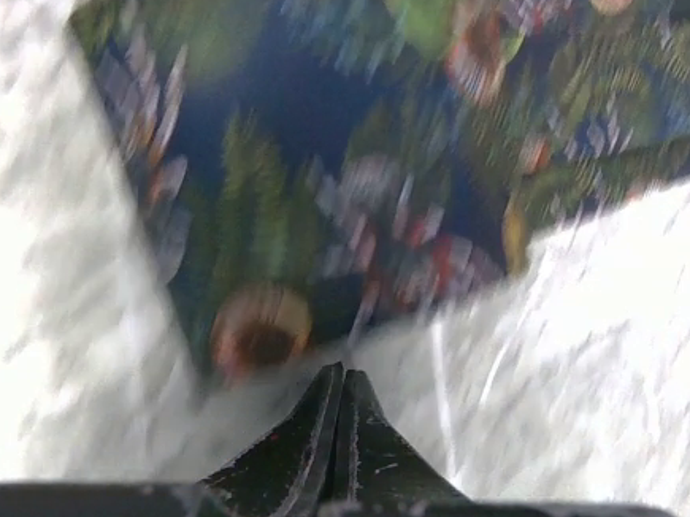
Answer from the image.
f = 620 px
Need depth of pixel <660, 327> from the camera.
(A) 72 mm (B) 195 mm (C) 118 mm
B
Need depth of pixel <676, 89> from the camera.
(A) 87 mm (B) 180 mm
B
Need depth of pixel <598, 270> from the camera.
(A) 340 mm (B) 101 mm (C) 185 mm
C
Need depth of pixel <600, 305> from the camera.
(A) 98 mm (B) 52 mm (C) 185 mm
C
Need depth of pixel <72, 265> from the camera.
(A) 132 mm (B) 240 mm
A
